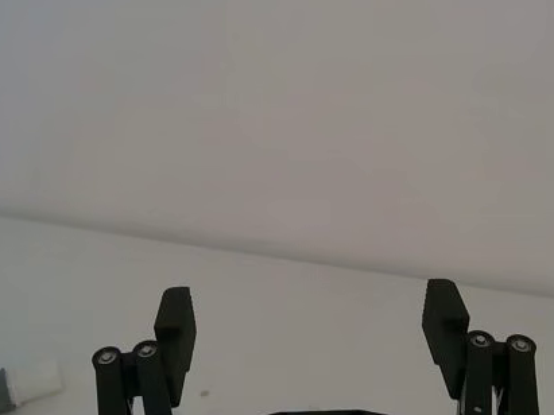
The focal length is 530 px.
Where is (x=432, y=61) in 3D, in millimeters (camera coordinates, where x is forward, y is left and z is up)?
(375, -109, 102)

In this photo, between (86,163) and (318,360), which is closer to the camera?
(318,360)

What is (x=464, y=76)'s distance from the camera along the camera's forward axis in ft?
1.23

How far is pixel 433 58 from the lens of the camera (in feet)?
1.23

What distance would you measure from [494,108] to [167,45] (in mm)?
246

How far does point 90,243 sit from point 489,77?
34.6 centimetres

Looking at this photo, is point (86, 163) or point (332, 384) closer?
point (332, 384)

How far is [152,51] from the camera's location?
1.364 ft

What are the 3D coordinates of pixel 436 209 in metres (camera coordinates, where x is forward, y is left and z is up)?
(0.426, -0.129, -0.002)

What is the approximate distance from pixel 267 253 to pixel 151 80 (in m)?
0.18

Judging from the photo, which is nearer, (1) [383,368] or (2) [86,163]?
(1) [383,368]

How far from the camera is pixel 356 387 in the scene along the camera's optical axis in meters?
0.33

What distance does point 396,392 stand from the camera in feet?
1.07

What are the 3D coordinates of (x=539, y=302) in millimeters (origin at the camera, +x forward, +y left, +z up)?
(412, -210, -76)

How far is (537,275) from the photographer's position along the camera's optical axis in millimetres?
434

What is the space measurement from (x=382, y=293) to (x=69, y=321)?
23.6cm

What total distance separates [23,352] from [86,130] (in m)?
0.20

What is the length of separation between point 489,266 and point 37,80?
0.41 metres

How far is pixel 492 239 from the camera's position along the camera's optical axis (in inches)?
16.84

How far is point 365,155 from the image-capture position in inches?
16.45

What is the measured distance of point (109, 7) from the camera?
0.41 m
